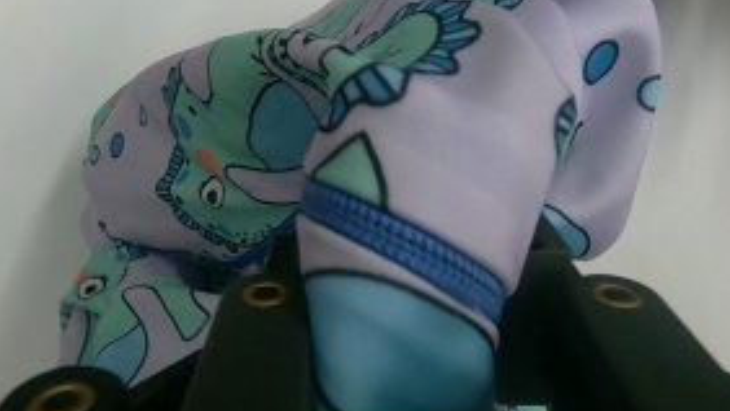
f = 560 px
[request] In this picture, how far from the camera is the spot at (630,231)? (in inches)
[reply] 11.8 inches
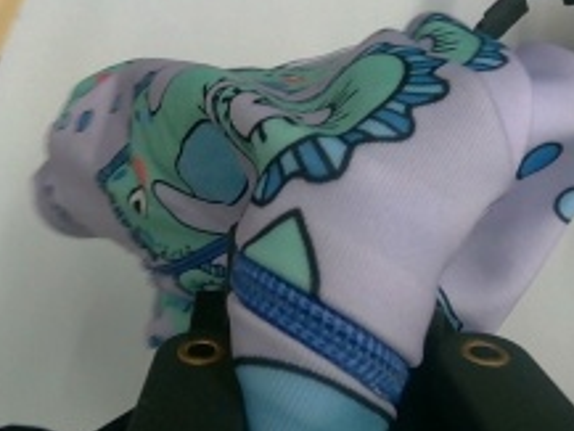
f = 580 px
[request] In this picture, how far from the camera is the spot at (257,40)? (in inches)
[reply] 17.7 inches
